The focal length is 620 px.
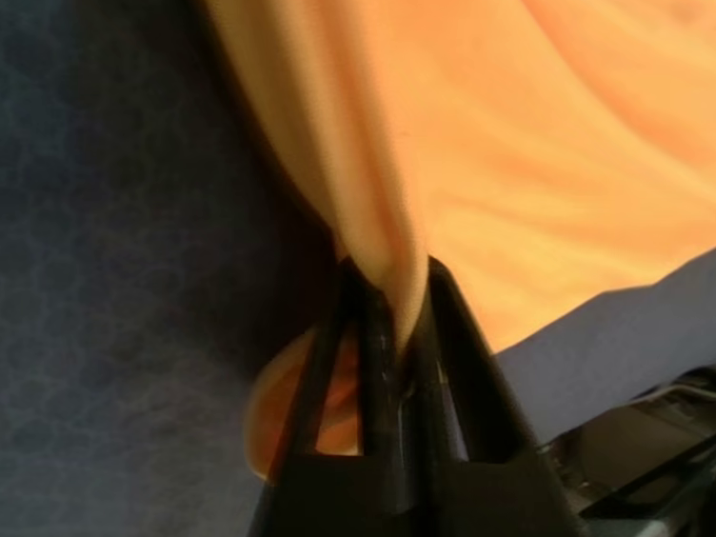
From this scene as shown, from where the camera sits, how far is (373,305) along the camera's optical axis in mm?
112

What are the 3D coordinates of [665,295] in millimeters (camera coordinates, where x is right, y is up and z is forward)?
(143, -13, 295)

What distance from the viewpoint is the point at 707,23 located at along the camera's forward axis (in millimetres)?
222

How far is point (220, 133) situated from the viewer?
0.11m

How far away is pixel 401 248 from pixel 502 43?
0.179 ft

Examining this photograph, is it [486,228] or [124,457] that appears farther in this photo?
[486,228]

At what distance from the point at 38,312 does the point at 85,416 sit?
0.02 metres

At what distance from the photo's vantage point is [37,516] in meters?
0.11

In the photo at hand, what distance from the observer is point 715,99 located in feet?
0.73

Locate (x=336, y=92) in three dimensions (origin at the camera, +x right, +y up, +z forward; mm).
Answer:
(-4, 28, 99)

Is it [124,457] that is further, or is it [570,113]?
[570,113]

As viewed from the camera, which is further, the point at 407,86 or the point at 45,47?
the point at 407,86

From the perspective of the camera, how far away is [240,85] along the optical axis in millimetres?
110

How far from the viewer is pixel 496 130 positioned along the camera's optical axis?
5.92 inches

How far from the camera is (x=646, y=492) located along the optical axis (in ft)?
1.78

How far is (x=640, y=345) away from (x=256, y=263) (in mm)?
242

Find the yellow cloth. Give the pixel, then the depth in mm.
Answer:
(393, 289), 114 mm

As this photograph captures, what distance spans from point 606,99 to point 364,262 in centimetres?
10.2
